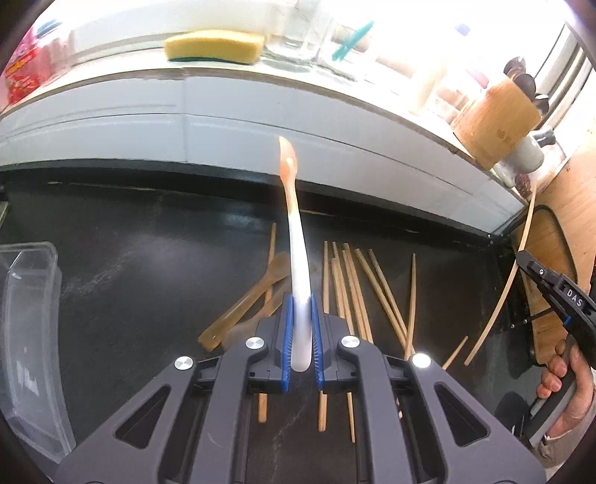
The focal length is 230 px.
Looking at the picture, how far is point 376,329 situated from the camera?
10.94 inches

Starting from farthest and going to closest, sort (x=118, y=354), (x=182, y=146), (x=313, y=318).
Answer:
(x=182, y=146) → (x=118, y=354) → (x=313, y=318)

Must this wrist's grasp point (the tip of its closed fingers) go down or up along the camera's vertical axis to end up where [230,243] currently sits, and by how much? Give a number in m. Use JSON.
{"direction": "up", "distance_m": 0.033}

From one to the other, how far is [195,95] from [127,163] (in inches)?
5.87

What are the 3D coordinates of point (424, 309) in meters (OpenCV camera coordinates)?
(0.203, 0.108, 0.318)

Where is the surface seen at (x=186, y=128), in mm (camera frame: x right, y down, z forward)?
(-125, -127, 211)

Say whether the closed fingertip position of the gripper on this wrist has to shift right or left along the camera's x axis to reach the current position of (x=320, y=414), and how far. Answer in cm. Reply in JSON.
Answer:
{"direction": "right", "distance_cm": 2.6}

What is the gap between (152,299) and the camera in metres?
0.215

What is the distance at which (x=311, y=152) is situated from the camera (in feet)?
0.827

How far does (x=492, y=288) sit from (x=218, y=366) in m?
0.631

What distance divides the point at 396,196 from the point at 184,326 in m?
0.326

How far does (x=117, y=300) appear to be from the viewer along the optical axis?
19.7cm

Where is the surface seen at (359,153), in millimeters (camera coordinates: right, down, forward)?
(73, -105, 252)

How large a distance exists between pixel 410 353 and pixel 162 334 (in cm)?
31.9

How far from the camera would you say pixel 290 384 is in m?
0.216

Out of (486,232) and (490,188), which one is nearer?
(490,188)

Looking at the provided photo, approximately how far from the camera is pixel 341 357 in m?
0.075

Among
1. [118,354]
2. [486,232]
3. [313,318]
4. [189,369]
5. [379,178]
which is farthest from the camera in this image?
[486,232]

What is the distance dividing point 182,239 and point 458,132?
423mm

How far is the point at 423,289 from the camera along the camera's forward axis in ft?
1.107

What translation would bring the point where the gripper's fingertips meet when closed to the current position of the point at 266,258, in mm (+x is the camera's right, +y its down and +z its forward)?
(-39, -15, 153)

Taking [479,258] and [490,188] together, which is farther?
[479,258]

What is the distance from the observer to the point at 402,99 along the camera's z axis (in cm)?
23.5

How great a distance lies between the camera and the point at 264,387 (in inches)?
2.64

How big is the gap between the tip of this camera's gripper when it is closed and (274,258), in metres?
0.158

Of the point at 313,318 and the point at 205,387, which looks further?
the point at 313,318

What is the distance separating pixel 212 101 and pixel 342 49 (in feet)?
0.500
